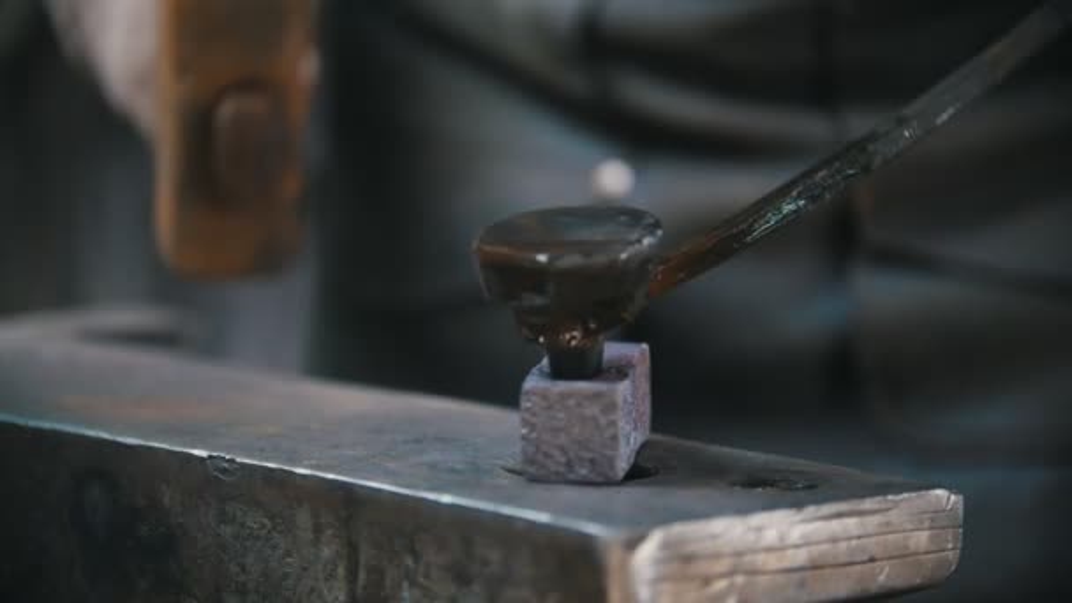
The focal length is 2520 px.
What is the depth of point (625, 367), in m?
0.71
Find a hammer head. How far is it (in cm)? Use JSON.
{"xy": [570, 277], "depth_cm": 67.8}
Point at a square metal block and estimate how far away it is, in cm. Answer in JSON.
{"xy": [588, 420], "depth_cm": 69.4}
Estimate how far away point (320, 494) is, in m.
0.71
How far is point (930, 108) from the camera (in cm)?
74.7
